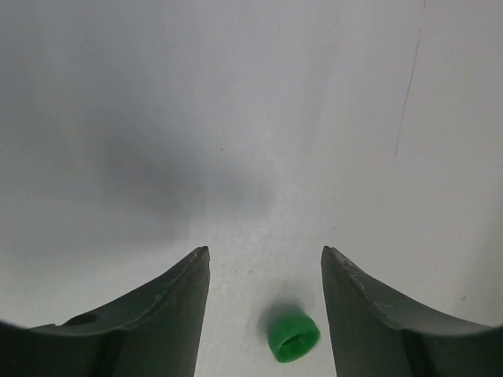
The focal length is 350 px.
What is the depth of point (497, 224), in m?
0.26
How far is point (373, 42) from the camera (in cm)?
16.1
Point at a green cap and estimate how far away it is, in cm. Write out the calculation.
Location: (294, 334)
Edge pixels: (270, 347), (315, 325)
Size in the image = √((315 - 270)² + (347 - 325)²) = 50 px
Actual size ≈ 2.9 cm
Distance = focal length × actual size / size in the image = 350 × 2.9 / 50 = 20.3 cm
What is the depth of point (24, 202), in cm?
12.5
